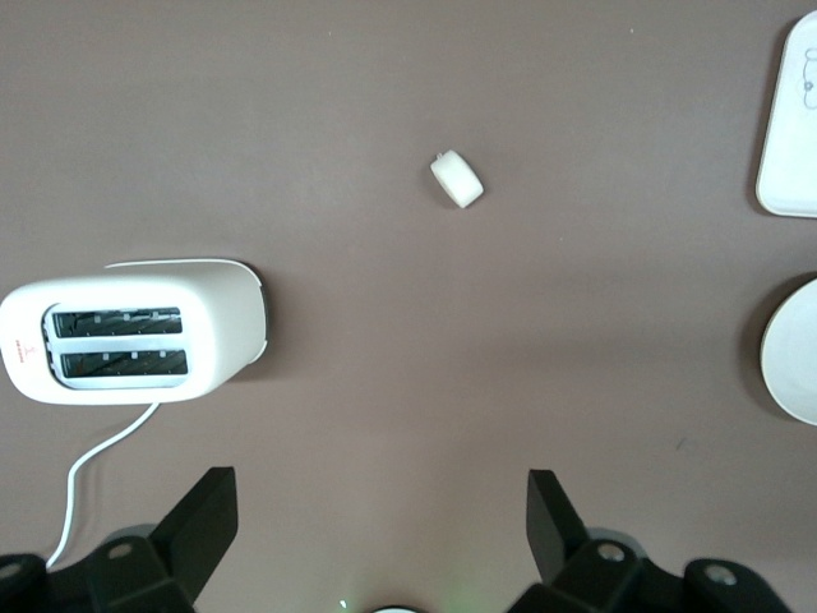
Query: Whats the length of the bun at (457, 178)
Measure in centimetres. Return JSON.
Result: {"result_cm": 6.7}
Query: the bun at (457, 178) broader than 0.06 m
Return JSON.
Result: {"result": false}
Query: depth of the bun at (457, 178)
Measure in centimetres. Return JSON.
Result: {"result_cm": 55.4}
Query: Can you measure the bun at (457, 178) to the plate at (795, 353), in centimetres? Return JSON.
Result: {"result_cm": 47.4}
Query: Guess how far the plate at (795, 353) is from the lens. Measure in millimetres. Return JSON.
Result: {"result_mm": 609}
